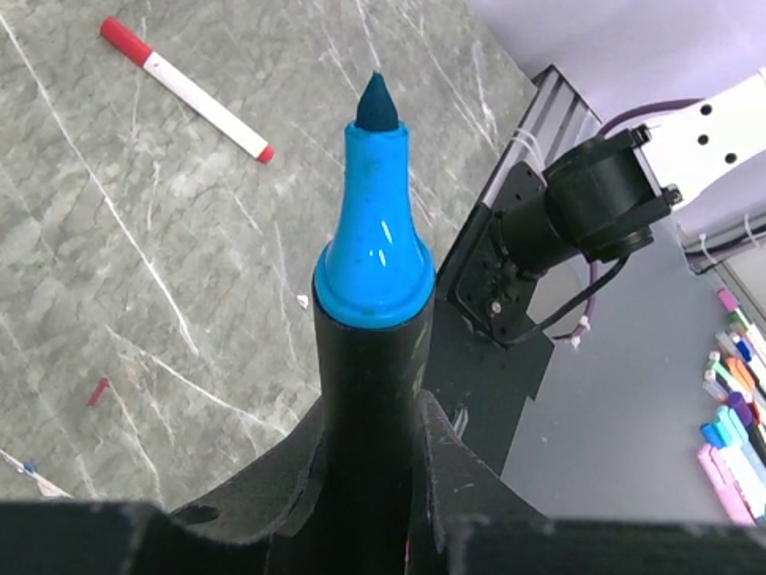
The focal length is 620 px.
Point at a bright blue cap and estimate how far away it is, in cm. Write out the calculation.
Location: (373, 280)
Edges: (375, 131), (375, 329)
Size in the image = 329 - 131 = 198 px
Actual size ≈ 2.5 cm
Distance = focal length · actual size / size in the image = 620 · 2.5 / 198 = 7.8 cm
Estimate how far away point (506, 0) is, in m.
0.683
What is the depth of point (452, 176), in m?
0.539
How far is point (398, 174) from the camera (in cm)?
7.4
